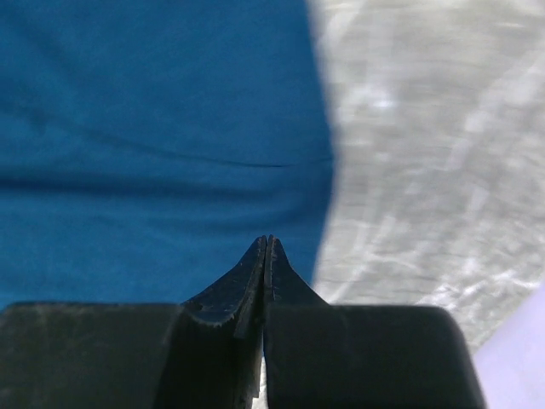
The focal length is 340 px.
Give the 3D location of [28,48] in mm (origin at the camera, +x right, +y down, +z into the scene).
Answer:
(-99, -61, 131)

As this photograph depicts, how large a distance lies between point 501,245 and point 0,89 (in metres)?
0.302

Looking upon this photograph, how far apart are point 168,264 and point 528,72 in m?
0.223

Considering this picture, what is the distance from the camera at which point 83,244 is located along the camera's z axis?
0.585 ft

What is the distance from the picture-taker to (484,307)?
268 millimetres

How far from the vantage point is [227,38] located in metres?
0.142

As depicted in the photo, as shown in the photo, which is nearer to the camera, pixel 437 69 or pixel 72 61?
pixel 72 61

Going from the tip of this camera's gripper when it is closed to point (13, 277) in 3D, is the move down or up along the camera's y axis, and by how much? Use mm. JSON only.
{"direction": "down", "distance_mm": 22}

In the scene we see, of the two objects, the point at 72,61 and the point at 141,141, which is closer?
the point at 72,61

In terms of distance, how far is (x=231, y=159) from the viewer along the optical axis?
170mm

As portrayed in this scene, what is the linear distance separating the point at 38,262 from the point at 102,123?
0.090 meters

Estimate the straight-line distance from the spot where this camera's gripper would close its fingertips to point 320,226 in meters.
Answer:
0.060

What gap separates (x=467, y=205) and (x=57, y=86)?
9.13 inches

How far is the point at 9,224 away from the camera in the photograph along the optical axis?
166mm

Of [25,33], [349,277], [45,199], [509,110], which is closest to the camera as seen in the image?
[25,33]

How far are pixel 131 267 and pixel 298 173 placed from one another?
0.109 m

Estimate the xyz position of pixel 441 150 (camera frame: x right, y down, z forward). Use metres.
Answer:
(0.092, -0.030, 0.189)

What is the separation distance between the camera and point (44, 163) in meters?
0.154

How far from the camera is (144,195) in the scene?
6.71 inches

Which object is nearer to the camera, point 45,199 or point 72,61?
point 72,61

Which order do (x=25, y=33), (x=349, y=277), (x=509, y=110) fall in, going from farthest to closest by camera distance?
(x=349, y=277), (x=509, y=110), (x=25, y=33)

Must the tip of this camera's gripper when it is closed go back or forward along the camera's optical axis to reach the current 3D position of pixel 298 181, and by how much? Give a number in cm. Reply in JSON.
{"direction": "forward", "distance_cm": 3.4}

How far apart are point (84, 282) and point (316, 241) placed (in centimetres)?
13.7

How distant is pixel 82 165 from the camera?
0.517 feet

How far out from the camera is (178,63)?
0.470ft

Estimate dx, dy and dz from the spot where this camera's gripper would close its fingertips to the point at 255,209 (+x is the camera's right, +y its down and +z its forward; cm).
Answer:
(-0.8, -1.5, 3.7)

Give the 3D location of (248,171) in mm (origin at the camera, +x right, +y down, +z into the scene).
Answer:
(-16, -16, 174)
